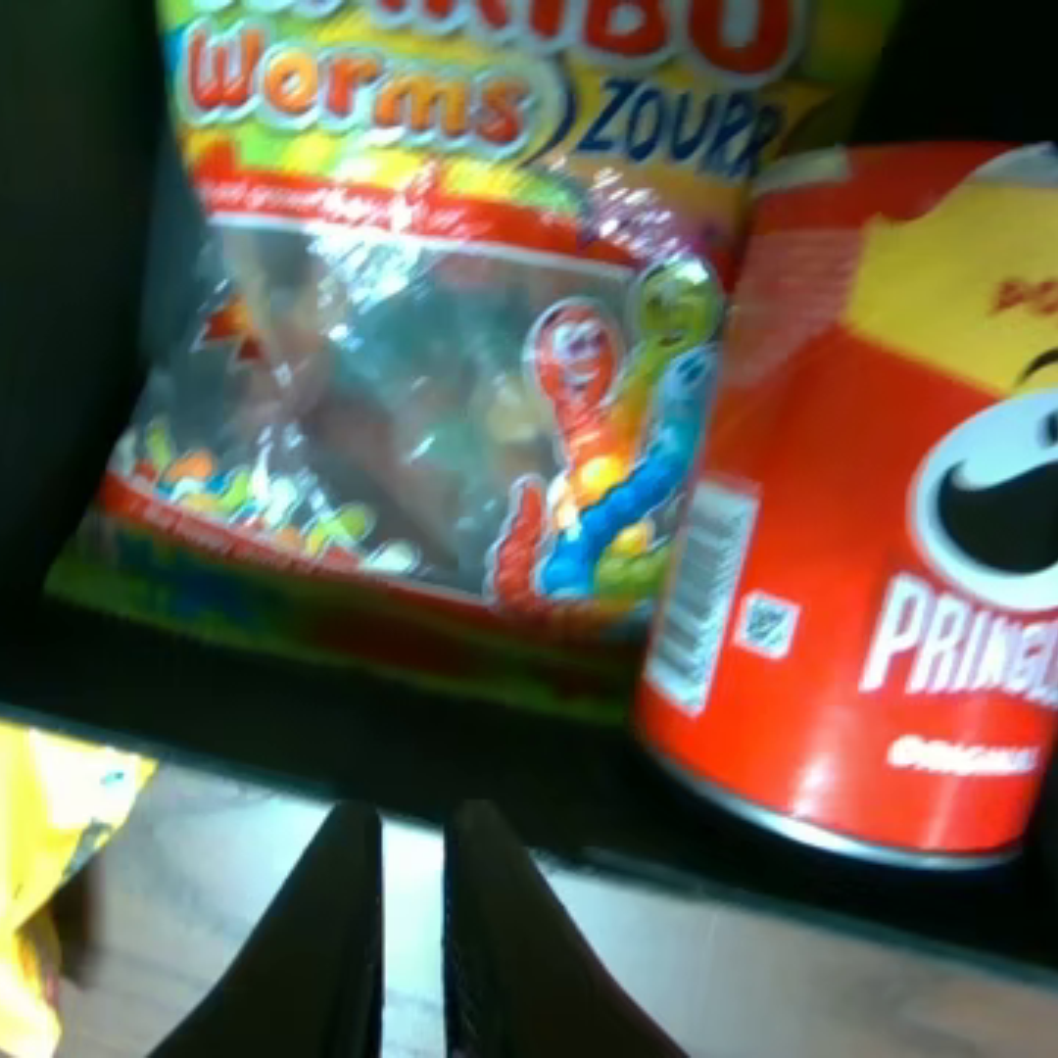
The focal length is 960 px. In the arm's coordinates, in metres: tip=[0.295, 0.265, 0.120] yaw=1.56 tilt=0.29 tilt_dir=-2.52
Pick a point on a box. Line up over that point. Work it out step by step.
Box: at (54, 174)
Spot straight below the gripper: (488, 608)
Error right in the picture ~ -0.074 m
Error up in the picture ~ 0.079 m
Picture right, in the arm's axes = (cos(yaw), sin(yaw)) = (cos(1.56), sin(1.56)) = (0.011, 1.000)
Picture up, in the arm's axes = (-sin(yaw), cos(yaw)) = (-1.000, 0.011)
Move = error right * picture right + error up * picture up = -0.074 * (0.011, 1.000) + 0.079 * (-1.000, 0.011) = (-0.080, -0.073) m
New position = tip + move = (0.295, 0.265) + (-0.080, -0.073) = (0.215, 0.192) m
Distance to move = sqrt((-0.080)**2 + (-0.073)**2) = 0.108 m
Already lined up (within 0.02 m)? 0.108 >= 0.02, so no
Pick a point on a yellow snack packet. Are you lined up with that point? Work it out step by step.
Yellow snack packet: at (10, 803)
Spot straight below the gripper: (488, 608)
Error right in the picture ~ -0.115 m
Error up in the picture ~ -0.060 m
Picture right, in the arm's axes = (cos(yaw), sin(yaw)) = (cos(1.56), sin(1.56)) = (0.011, 1.000)
Picture up, in the arm's axes = (-sin(yaw), cos(yaw)) = (-1.000, 0.011)
Move = error right * picture right + error up * picture up = -0.115 * (0.011, 1.000) + (-0.060) * (-1.000, 0.011) = (0.059, -0.116) m
New position = tip + move = (0.295, 0.265) + (0.059, -0.116) = (0.354, 0.149) m
Distance to move = sqrt(0.059**2 + (-0.116)**2) = 0.130 m
Lined up (within 0.02 m)? 0.130 >= 0.02, so no
